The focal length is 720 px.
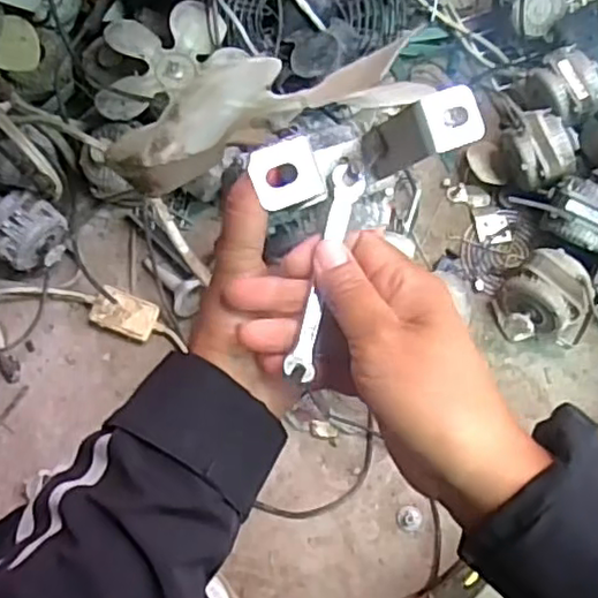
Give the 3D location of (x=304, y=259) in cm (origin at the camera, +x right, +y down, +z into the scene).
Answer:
(0.3, -1.8, 33.6)

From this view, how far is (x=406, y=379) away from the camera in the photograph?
292 millimetres

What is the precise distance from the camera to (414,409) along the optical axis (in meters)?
0.289

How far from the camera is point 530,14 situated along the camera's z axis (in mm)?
872

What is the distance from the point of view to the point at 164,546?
1.039 feet

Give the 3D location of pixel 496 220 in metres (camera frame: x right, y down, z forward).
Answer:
(0.240, -0.096, 0.877)

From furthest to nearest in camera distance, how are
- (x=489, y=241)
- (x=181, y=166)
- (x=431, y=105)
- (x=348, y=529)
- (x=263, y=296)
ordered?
(x=489, y=241), (x=348, y=529), (x=181, y=166), (x=263, y=296), (x=431, y=105)

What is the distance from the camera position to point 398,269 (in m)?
0.327

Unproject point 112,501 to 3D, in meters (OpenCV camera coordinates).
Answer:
(-0.082, 0.089, 0.321)

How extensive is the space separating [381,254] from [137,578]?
0.178m

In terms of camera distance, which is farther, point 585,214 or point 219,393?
point 585,214

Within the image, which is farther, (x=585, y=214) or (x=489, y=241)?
(x=489, y=241)

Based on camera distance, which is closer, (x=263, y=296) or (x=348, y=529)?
(x=263, y=296)

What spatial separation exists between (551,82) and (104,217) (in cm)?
55.3

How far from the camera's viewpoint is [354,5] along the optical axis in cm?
87.0

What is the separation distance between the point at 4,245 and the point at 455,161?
0.537 m

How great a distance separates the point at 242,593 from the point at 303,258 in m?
0.559

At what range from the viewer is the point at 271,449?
1.194 ft

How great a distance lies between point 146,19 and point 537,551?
0.791 meters

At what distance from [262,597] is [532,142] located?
0.580 metres

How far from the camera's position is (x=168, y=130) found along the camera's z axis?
1.071ft

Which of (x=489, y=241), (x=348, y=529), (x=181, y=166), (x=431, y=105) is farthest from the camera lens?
(x=489, y=241)

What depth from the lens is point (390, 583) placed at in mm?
778
